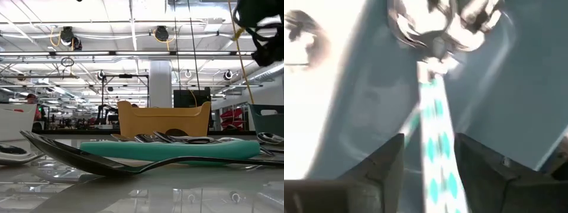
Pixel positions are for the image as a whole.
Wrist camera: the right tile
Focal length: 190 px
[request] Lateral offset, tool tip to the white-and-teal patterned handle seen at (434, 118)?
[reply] right: 0.009m
